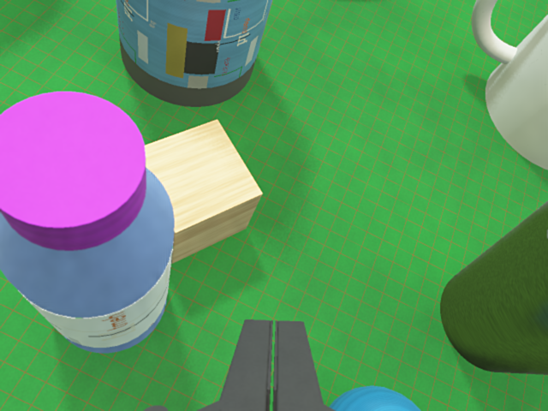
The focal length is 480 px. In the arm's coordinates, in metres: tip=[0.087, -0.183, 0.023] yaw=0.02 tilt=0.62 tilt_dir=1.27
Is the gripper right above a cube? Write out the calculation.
Cube: at (203, 187)
Going straight down, the gripper lands at: (241, 360)
Gap right in the picture: about -0.025 m
Gap up in the picture: about 0.057 m
Picture right, in the arm's axes = (cos(yaw), sin(yaw)) = (cos(0.02), sin(0.02)) = (1.000, 0.020)
Picture up, in the arm's axes = (-sin(yaw), cos(yaw)) = (-0.020, 1.000)
Move = gap right * picture right + gap up * picture up = -0.025 * (1.000, 0.020) + 0.057 * (-0.020, 1.000) = (-0.026, 0.057) m
New position = tip + move = (0.087, -0.183) + (-0.026, 0.057) = (0.061, -0.126) m
Length of the move = sqrt((-0.026)^2 + 0.057^2) = 0.063 m
Lined up (within 0.02 m)? 0.063 >= 0.02, so no
